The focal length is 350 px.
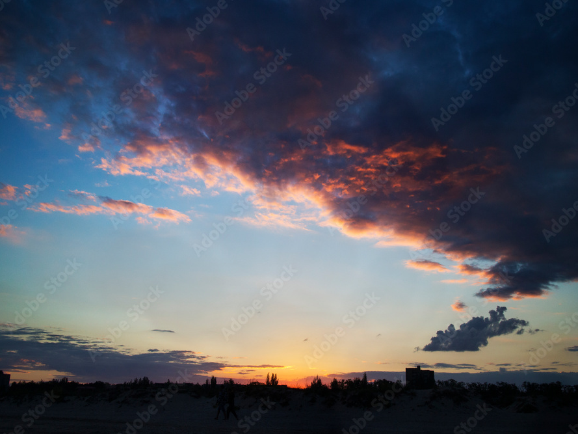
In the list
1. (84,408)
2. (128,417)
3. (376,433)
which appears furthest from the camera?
(84,408)

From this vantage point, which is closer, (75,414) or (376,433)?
(376,433)

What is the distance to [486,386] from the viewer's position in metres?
28.1

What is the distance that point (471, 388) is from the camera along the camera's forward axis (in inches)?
1107

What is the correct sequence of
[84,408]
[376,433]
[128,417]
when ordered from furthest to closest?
[84,408] > [128,417] > [376,433]

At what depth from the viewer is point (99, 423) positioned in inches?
867

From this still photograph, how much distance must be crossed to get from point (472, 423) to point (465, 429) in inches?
99.4

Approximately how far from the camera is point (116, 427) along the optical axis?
20.0 metres

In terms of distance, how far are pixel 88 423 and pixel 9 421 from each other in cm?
567

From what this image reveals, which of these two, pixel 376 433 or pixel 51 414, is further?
pixel 51 414

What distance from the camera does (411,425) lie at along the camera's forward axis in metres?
21.2

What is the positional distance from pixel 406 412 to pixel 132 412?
2141cm

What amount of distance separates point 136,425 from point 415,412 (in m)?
18.3

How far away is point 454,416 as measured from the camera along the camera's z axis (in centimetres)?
2364

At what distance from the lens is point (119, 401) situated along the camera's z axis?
31.5 metres

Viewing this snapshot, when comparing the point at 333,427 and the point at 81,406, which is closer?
the point at 333,427

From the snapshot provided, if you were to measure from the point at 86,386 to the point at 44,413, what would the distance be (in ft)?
30.0

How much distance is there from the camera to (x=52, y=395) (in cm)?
3342

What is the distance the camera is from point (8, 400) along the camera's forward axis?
34.6 m

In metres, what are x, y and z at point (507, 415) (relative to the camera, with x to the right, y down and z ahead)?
(14.28, 13.10, 22.83)

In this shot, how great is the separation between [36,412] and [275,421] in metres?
20.9

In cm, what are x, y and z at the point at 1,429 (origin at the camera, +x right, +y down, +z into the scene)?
(-1481, 1105, 1817)

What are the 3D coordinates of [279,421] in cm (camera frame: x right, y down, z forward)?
(-64, 1399, 2370)
